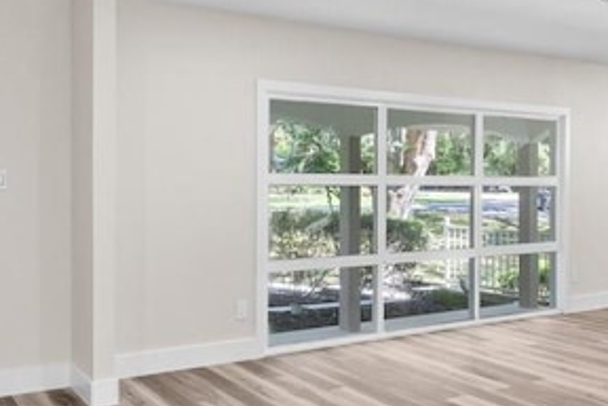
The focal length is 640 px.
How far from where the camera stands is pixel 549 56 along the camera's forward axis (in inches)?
258

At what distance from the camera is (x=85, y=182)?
358 cm

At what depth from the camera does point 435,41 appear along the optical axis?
5699 mm

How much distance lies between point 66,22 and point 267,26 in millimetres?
1539

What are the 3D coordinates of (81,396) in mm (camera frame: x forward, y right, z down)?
(3614, -1303, 1126)

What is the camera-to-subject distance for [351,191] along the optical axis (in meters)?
5.32

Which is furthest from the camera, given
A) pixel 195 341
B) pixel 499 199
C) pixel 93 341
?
pixel 499 199

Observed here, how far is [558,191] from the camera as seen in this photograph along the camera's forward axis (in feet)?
22.1

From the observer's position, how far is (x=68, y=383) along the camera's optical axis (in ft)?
12.4

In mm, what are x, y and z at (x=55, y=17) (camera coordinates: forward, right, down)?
(3731, -1524, -1139)

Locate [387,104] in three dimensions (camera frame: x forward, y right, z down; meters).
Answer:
(5.46, 0.65, -0.81)

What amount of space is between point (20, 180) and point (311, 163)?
2.26 meters

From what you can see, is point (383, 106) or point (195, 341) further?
point (383, 106)

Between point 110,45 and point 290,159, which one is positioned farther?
point 290,159

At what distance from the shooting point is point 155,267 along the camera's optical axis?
421 cm

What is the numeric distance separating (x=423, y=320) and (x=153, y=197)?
9.30 feet

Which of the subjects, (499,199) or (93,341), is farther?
(499,199)

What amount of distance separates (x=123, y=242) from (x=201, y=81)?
1.24 metres

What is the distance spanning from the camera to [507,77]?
6285 millimetres

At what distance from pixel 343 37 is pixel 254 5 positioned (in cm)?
102

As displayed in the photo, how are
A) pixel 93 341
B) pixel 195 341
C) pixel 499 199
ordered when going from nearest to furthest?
pixel 93 341, pixel 195 341, pixel 499 199

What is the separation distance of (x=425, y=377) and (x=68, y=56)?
308cm

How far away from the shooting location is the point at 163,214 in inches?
167
